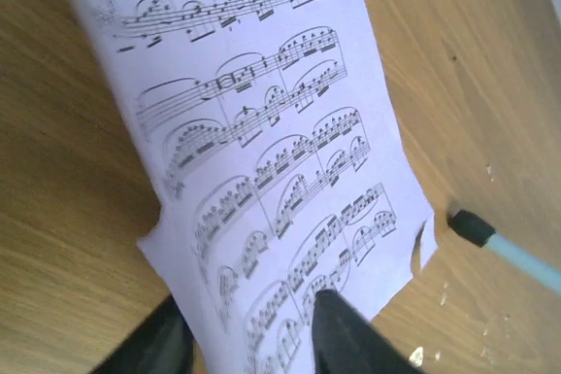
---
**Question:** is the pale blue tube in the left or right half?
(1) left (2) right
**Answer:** (2)

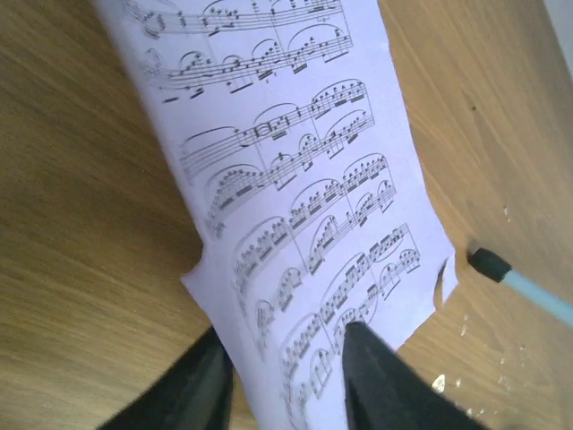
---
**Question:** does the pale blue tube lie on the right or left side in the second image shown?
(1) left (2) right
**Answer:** (2)

